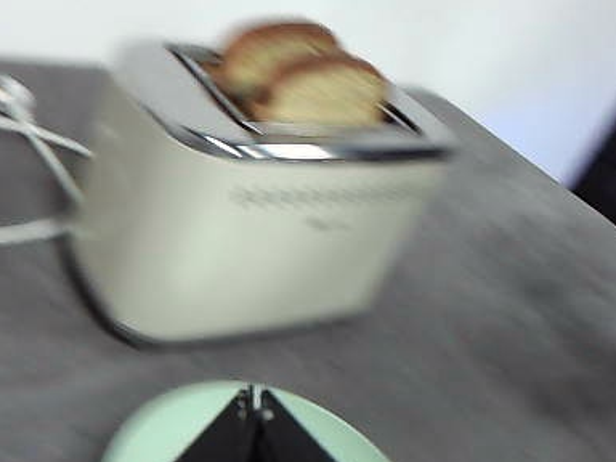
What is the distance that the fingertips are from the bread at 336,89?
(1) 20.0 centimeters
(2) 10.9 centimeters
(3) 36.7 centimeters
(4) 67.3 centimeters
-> (3)
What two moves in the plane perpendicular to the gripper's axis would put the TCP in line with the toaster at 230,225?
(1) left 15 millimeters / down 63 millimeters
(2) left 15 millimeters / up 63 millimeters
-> (1)
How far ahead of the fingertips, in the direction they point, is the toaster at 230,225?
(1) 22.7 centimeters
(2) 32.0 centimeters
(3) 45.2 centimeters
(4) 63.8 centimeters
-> (2)
